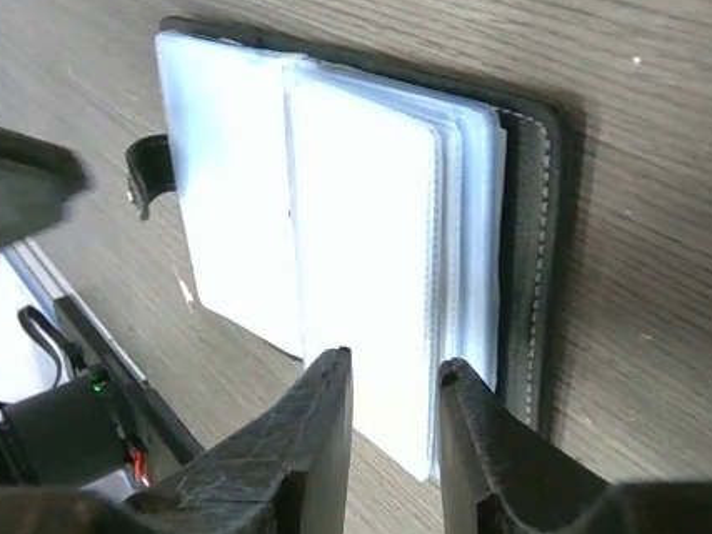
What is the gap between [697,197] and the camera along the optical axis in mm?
111

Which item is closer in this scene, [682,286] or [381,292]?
[682,286]

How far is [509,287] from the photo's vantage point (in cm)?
14.8

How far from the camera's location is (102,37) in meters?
0.298

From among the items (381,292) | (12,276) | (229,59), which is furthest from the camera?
(12,276)

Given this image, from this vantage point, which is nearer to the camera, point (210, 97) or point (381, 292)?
point (381, 292)

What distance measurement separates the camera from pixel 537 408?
0.155m

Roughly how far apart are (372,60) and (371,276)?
1.95 inches

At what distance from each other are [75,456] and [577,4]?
1.271ft

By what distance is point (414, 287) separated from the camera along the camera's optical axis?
6.20 inches

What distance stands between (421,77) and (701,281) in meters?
0.072

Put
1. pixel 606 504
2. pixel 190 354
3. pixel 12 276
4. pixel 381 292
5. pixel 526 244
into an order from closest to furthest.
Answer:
pixel 606 504 < pixel 526 244 < pixel 381 292 < pixel 190 354 < pixel 12 276

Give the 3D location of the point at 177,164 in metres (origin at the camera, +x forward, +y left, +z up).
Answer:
(0.243, 0.058, 0.034)

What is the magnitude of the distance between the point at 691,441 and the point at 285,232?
0.388 feet

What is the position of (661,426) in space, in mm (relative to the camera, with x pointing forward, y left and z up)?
(132, -58, -30)

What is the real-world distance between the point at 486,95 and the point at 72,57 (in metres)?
0.257

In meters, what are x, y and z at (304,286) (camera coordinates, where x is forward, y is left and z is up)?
(0.201, 0.014, -0.005)

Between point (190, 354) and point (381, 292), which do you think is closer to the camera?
point (381, 292)

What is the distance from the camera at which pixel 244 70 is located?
7.62 inches

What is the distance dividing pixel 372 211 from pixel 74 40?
225 millimetres

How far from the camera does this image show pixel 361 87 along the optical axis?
0.520 feet

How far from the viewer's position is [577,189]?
0.427 ft

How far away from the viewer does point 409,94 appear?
14.8 cm
